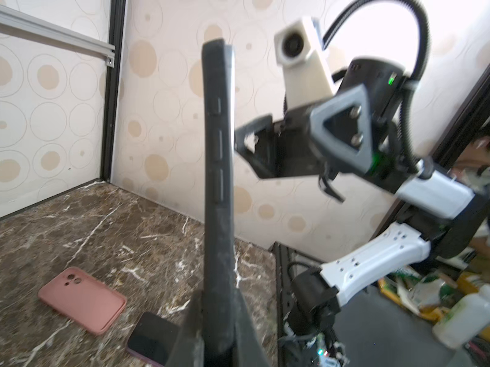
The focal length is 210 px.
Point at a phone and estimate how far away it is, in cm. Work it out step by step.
Location: (73, 293)
Endpoints: (53, 279), (115, 319)
Apparent span = sqrt((115 - 53)**2 + (319 - 279)**2) = 74 px
Actual span ~ 15.1 cm
Depth = focal length * actual span / apparent span = 210 * 15.1 / 74 = 42.9 cm
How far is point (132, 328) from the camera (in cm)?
38.4
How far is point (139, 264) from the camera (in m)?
0.512
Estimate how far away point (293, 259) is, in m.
0.698
